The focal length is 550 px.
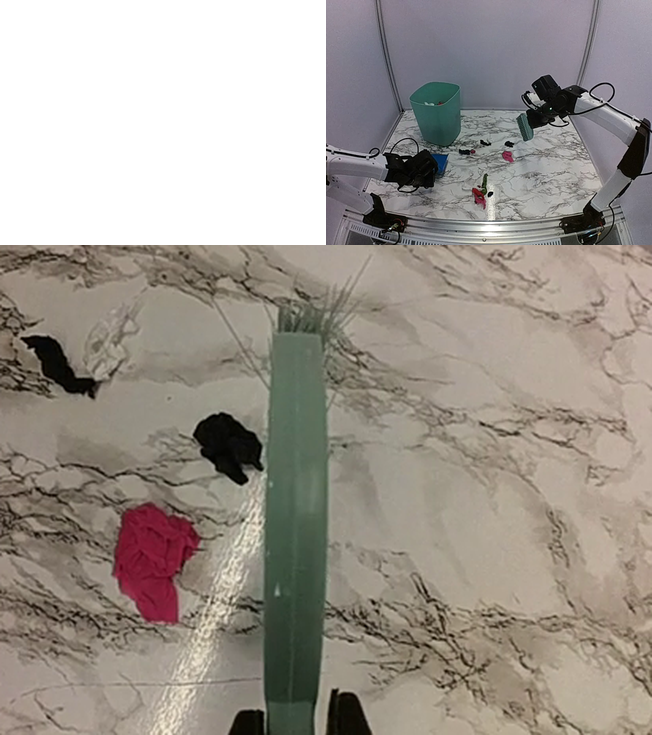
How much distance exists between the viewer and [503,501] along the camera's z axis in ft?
1.13

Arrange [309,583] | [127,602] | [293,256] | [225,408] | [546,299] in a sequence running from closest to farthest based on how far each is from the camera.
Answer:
1. [309,583]
2. [127,602]
3. [225,408]
4. [293,256]
5. [546,299]

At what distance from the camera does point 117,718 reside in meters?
0.29

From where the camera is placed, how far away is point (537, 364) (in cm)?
36.3

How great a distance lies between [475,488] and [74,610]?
10.25 inches

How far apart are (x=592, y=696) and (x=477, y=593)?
0.397ft

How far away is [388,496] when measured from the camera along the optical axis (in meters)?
0.34

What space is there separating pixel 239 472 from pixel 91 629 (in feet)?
0.43

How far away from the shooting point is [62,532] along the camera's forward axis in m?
0.30

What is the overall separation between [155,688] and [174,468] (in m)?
0.13

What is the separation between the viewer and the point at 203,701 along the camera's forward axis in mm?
302

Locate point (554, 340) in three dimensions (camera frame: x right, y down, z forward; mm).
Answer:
(170, -106, 369)

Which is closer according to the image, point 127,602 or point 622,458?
point 127,602

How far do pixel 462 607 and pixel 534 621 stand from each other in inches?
2.09

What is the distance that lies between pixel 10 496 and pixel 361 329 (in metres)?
0.25

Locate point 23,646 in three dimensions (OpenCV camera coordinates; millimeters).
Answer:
(-184, 100, 291)

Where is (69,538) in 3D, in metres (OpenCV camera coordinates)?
(-0.155, 0.032, 0.305)

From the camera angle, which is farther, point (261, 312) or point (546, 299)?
point (546, 299)

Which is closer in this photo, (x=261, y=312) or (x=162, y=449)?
(x=162, y=449)

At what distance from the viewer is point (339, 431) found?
337mm

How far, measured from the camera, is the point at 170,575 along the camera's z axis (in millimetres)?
300

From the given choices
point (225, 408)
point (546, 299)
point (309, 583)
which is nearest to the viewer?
point (309, 583)

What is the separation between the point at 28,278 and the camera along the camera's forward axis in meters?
0.33
